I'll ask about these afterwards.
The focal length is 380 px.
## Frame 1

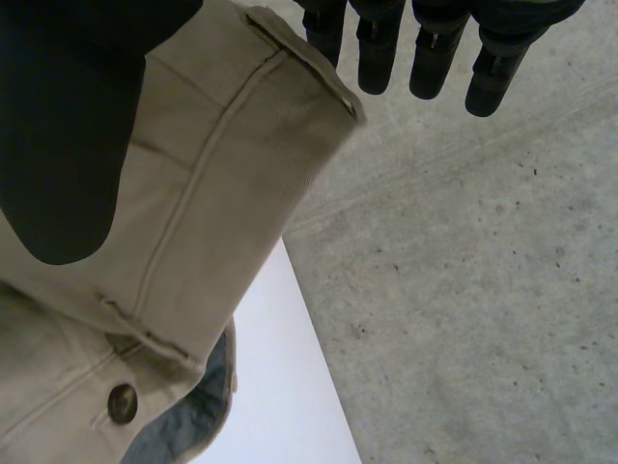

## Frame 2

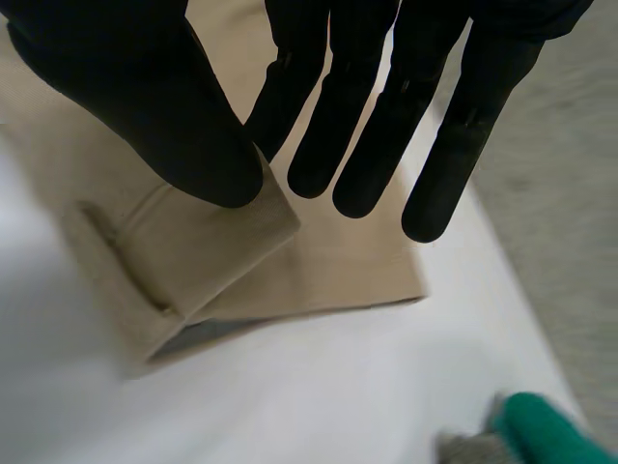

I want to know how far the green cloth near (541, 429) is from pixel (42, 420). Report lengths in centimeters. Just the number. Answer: 38.2
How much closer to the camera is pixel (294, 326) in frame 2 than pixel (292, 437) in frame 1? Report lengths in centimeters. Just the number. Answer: 12.9
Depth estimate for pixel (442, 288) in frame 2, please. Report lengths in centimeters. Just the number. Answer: 43.2
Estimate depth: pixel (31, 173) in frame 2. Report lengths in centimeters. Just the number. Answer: 18.2
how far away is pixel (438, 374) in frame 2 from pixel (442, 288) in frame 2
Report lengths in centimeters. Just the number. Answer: 10.5
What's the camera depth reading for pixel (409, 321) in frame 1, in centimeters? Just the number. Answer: 61.3
